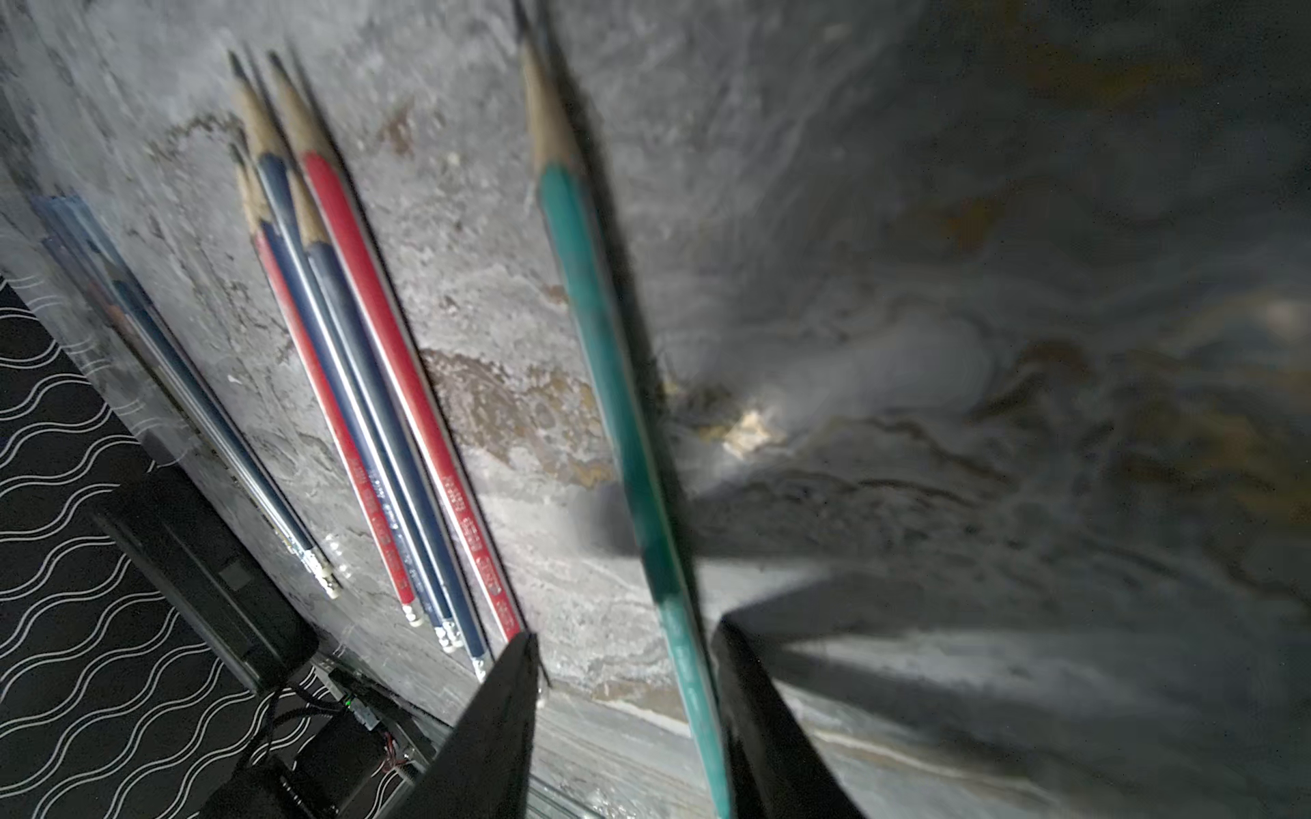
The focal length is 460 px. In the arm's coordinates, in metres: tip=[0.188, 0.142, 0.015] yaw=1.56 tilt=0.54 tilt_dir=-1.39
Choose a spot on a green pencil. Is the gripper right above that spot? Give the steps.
Green pencil: at (557, 160)
Where the gripper would land: (653, 633)
Offset right in the image: about -0.018 m
Offset up in the image: about 0.086 m
Image right, in the arm's axes = (cos(yaw), sin(yaw)) = (cos(1.56), sin(1.56)) = (0.011, 1.000)
Image up, in the arm's axes = (-sin(yaw), cos(yaw)) = (-1.000, 0.011)
Move = offset right * image right + offset up * image up = -0.018 * (0.011, 1.000) + 0.086 * (-1.000, 0.011) = (-0.086, -0.017) m
Goal = tip + move = (0.188, 0.142) + (-0.086, -0.017) = (0.102, 0.125) m
Length of the move = sqrt((-0.086)^2 + (-0.017)^2) = 0.088 m
Lined up (within 0.02 m)? 0.088 >= 0.02, so no
